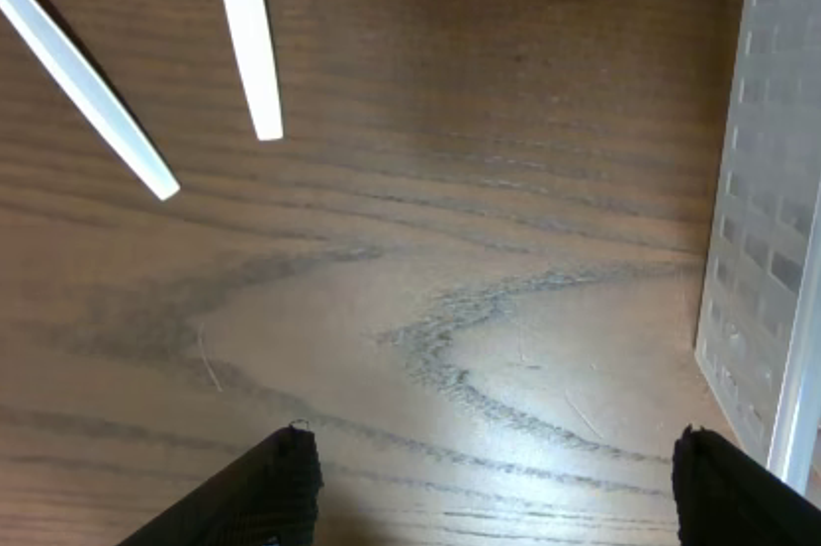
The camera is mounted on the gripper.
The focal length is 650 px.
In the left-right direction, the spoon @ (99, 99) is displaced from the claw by 11.9 centimetres to the left.
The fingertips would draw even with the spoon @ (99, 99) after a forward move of 12.3 centimetres.
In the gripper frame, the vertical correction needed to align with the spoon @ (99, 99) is 2.4 centimetres up.
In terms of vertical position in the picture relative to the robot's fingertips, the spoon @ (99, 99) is further up.
